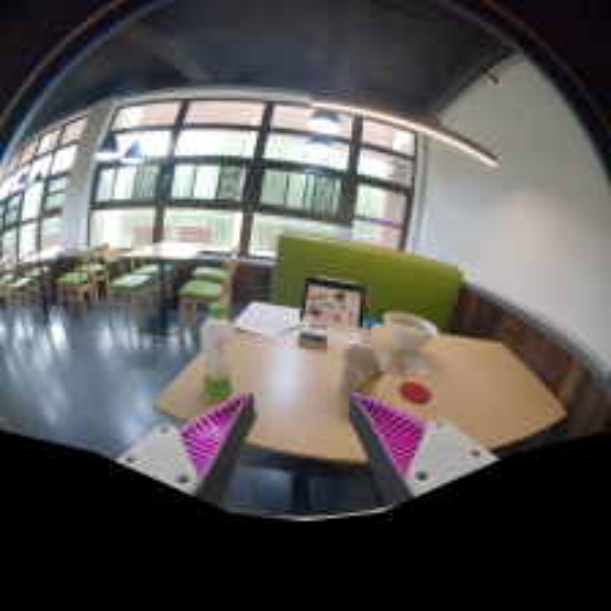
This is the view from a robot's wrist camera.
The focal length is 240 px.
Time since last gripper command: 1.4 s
Compared with the spot @ 315,396, is the white bowl @ 407,342 farther from the camera? Yes or no?
yes
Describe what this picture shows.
A two-fingered gripper with magenta ribbed inner surfaces faces a wooden table holding a bottle, a bowl, a cup-like container and a sticker-covered panel, in a room with large windows, green-seated chairs and a green bench.
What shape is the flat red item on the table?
The flat red item is round.
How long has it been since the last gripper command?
It has been 1.4 s since the last gripper command.
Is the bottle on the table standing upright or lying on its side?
The bottle is standing upright.
